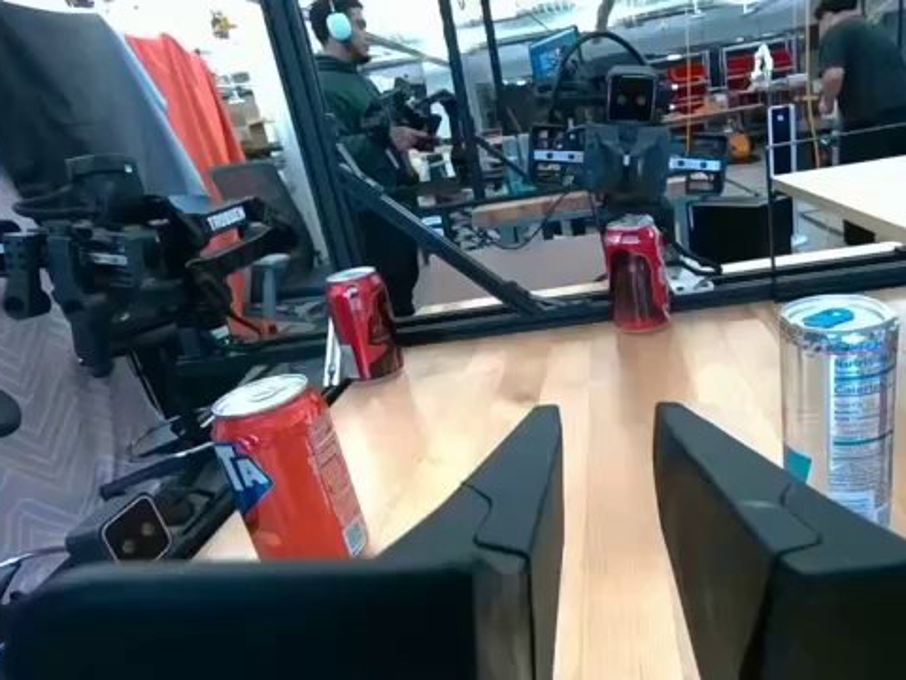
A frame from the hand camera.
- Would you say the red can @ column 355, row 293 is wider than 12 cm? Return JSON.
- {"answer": false}
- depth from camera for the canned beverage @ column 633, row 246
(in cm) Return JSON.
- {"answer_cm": 66.1}
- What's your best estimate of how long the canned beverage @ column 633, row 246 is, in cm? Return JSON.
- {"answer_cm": 12.7}
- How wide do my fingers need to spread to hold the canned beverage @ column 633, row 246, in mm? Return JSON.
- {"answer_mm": 60}
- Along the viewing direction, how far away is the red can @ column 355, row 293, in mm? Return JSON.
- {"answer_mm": 667}
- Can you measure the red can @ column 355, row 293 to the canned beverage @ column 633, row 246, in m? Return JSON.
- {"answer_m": 0.305}
